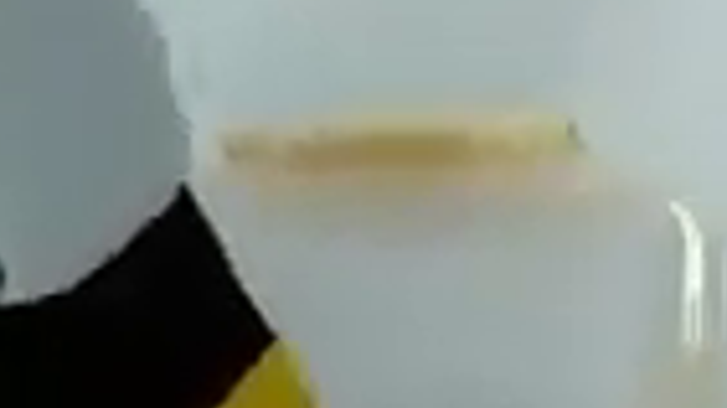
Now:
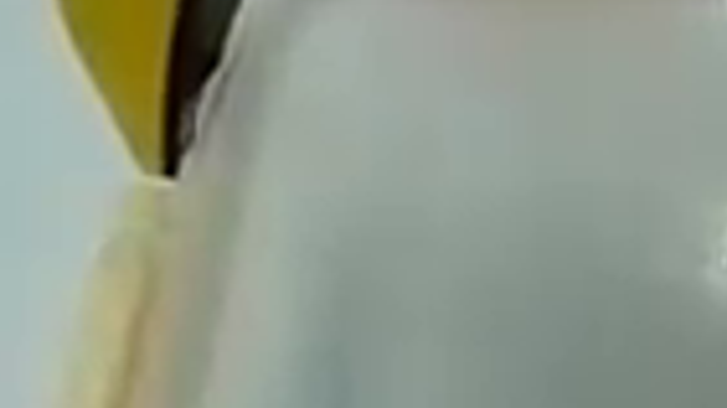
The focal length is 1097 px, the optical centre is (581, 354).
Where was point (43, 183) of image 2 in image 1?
out of view
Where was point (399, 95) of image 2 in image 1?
out of view
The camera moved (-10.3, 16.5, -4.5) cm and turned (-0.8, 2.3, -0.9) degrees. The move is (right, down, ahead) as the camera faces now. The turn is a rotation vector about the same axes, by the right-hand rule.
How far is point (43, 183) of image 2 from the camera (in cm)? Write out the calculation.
Match in image 1: out of view, so can't triangulate
Depth ≈ 24.2 cm
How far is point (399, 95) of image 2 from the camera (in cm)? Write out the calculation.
Match in image 1: out of view, so can't triangulate
Depth ≈ 17.7 cm
